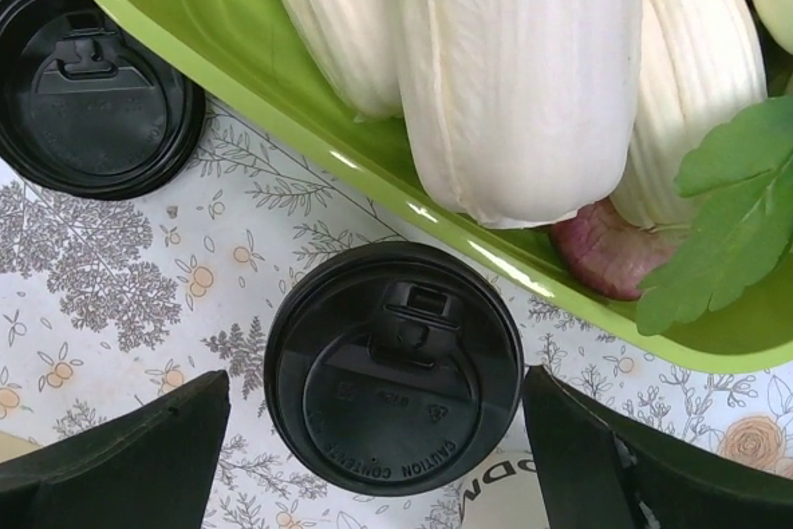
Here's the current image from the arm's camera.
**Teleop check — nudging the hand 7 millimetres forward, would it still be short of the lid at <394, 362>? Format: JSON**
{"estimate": true}

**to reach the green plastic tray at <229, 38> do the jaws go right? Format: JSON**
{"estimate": false}

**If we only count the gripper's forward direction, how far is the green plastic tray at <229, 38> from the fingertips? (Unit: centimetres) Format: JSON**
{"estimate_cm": 17.9}

